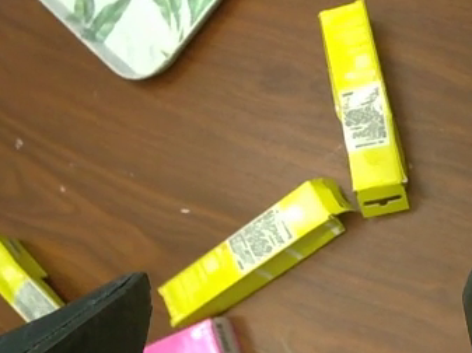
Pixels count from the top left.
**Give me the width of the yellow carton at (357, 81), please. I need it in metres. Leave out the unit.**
0.040

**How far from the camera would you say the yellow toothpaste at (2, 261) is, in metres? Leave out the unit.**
0.522

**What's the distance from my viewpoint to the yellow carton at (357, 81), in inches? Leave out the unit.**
17.0

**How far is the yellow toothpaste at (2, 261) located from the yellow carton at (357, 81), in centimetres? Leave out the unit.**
37.5

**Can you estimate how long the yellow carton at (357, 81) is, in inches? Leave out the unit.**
6.8

